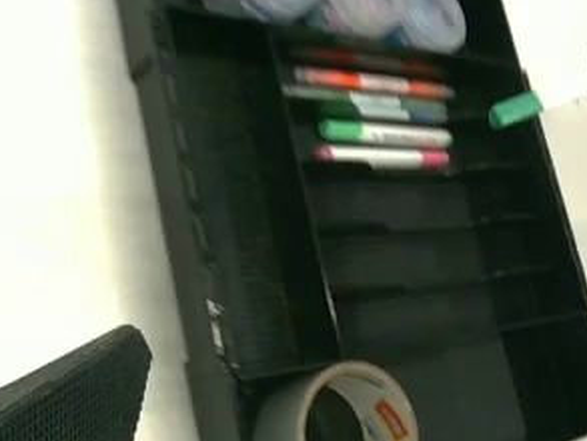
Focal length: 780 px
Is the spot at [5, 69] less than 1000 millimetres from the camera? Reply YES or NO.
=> YES
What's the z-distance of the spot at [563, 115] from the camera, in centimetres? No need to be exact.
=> 74 centimetres
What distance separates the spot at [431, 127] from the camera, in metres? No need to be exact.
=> 0.61 metres
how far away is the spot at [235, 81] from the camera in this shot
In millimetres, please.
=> 512 millimetres
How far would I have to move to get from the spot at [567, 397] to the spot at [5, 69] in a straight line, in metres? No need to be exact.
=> 0.44 metres
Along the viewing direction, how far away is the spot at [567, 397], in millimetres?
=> 579 millimetres
